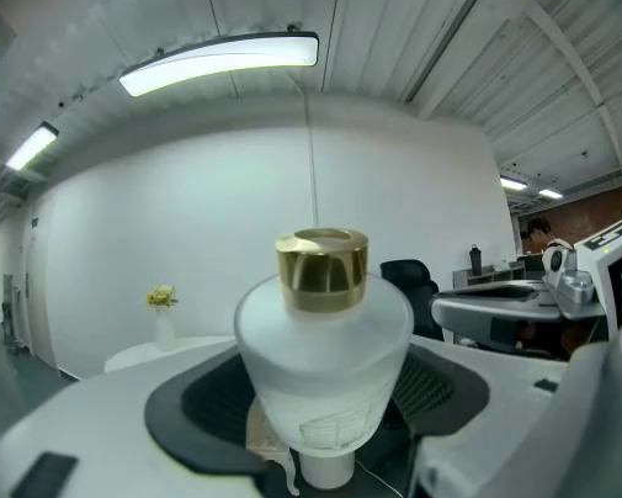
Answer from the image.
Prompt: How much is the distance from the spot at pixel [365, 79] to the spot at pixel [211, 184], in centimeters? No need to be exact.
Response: 146 cm

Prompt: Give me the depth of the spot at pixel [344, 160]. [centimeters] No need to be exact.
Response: 123 cm

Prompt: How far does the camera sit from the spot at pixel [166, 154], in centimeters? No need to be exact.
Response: 117 cm

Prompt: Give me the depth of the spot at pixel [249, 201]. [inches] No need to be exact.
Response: 45 in

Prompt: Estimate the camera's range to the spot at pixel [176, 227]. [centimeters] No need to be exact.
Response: 110 cm

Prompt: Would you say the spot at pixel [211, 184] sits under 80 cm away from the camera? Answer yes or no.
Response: no

